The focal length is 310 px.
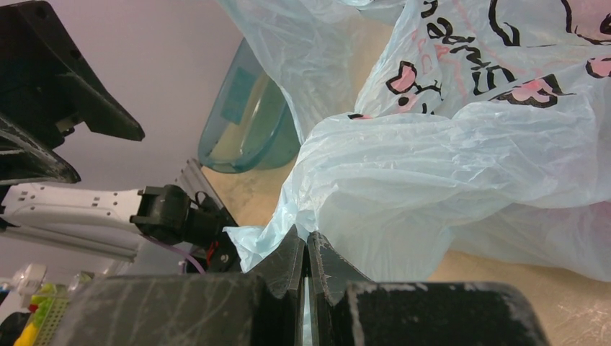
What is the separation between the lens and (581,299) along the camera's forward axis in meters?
0.240

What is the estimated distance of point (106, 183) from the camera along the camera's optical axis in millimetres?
738

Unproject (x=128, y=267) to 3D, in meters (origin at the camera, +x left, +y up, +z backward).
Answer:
(0.492, -0.243, -0.834)

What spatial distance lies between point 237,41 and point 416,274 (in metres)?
0.738

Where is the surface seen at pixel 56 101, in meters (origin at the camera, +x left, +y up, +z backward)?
(0.202, 0.060, -0.245)

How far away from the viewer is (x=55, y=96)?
24.3 centimetres

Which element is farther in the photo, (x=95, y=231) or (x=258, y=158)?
(x=95, y=231)

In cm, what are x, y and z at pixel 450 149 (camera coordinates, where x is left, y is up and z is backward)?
(-6.8, 1.4, -15.2)

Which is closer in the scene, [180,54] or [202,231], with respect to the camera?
[202,231]

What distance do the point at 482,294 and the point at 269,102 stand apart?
26.25 inches

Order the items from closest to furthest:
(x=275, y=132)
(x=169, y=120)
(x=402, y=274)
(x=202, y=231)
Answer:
1. (x=402, y=274)
2. (x=275, y=132)
3. (x=202, y=231)
4. (x=169, y=120)

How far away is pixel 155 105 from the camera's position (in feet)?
2.378

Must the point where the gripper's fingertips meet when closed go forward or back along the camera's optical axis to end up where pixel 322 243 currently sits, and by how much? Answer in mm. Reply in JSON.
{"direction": "back", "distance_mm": 38}

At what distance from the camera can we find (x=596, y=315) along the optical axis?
232 mm

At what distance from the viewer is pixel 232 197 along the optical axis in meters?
0.628

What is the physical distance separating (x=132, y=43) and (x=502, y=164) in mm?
740

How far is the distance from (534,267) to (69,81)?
406mm

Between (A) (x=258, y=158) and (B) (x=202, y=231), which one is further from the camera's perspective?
(B) (x=202, y=231)

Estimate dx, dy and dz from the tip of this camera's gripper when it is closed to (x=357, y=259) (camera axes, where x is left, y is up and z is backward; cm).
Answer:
(-2.4, -1.3, -0.2)

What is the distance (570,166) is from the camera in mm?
152

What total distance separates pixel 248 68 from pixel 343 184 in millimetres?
617

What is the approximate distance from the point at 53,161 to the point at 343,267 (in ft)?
0.661

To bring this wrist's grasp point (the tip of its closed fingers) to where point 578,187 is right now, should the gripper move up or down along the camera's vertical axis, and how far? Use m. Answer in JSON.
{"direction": "up", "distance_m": 0.021}

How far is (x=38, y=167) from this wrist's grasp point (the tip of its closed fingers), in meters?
0.190

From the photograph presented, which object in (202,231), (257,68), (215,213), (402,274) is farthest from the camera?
(257,68)

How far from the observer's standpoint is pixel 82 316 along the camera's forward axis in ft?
0.101

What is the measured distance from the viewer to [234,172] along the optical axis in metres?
0.518
